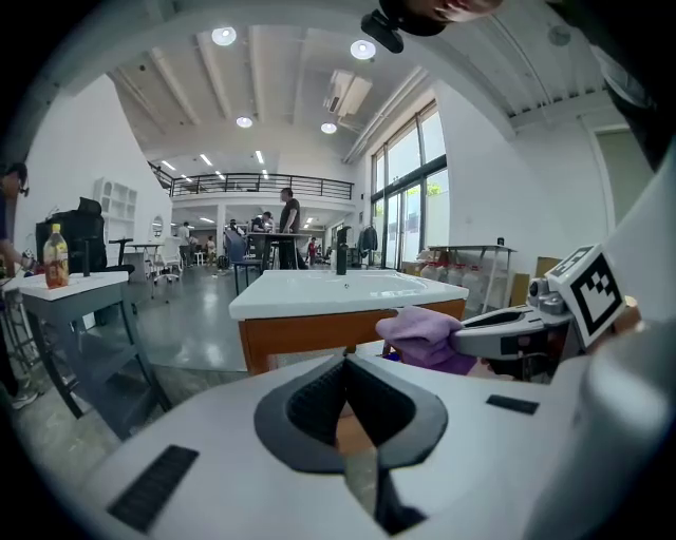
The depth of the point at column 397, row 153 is 3.9 meters.
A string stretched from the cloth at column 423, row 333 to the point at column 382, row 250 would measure 5.0 meters.
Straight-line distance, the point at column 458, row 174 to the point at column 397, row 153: 2.7 meters.
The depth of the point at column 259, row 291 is 0.3 meters.
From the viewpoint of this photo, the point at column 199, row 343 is 0.8 meters away.
